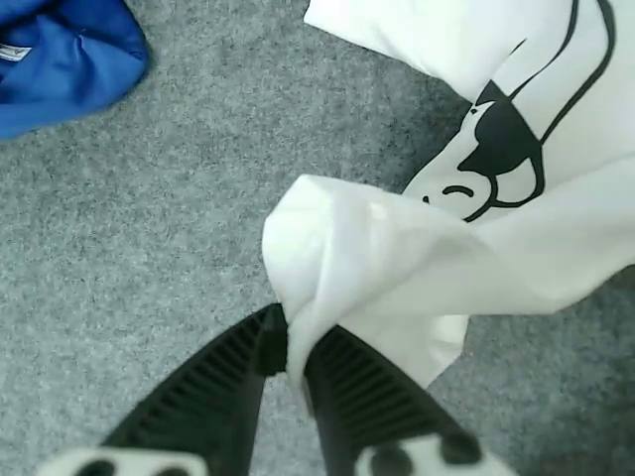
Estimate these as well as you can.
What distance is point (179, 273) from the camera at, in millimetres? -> Around 206 millimetres
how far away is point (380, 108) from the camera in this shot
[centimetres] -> Around 18.4 centimetres
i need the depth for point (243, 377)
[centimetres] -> Around 10.1 centimetres
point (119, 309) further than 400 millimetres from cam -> No
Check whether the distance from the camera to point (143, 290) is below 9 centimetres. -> No
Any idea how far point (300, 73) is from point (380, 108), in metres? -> Around 0.036 metres
